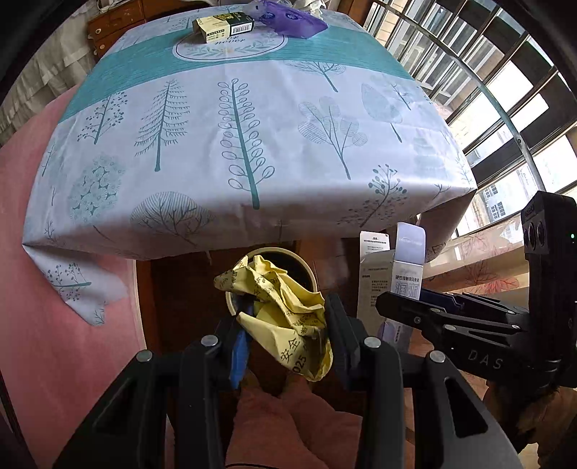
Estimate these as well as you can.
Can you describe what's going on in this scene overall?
A black gripper is holding a crumpled, shiny gold-yellow wrapper above a round container on the floor. Behind it is a table covered with a pale cloth printed with teal trees and plants, with a few items lying on top. Light comes in through a window with bars on the right, and a pink surface fills the left side.
Is the table at (245,126) nearer the camera than the crumpled yellow paper at (284,307), or is it the reverse?
the crumpled yellow paper
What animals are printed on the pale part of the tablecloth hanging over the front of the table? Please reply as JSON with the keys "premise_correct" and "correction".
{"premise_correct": false, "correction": "The hanging part of the tablecloth is printed with trees and leafy plants, not animals."}
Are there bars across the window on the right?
Yes, there are.
